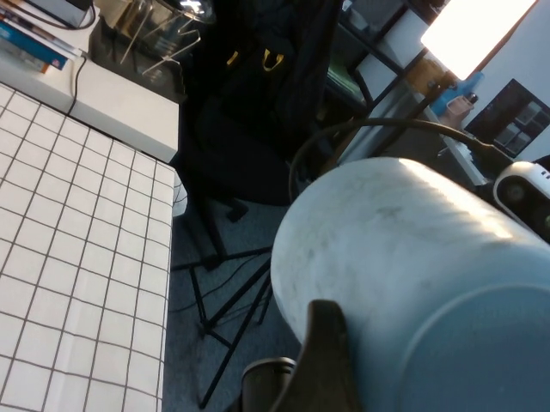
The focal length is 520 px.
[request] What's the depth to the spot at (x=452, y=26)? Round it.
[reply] Its depth is about 104 centimetres.
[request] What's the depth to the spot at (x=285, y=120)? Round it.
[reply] Its depth is about 158 centimetres.
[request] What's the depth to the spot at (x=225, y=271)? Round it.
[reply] Its depth is about 204 centimetres.
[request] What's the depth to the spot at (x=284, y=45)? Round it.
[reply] Its depth is about 149 centimetres.
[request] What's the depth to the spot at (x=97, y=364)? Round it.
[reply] Its depth is about 57 centimetres.
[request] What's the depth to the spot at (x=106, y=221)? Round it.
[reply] Its depth is about 73 centimetres.
